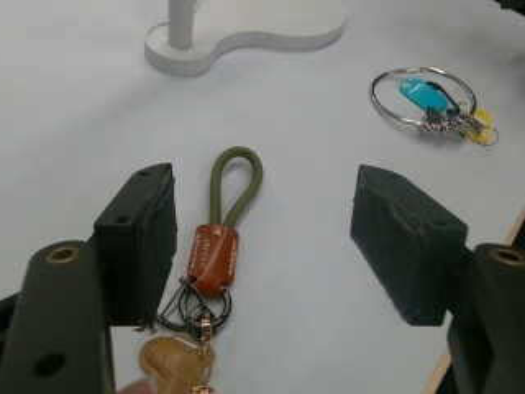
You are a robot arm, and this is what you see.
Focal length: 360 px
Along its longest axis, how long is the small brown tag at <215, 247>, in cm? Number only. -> 3.9
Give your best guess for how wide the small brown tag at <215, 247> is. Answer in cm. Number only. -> 2.5
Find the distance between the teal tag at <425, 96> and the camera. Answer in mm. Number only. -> 328
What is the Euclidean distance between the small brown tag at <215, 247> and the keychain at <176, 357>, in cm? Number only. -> 6.0
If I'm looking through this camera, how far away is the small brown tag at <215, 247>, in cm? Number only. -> 20.0
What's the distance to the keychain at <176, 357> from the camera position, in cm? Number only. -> 16.9
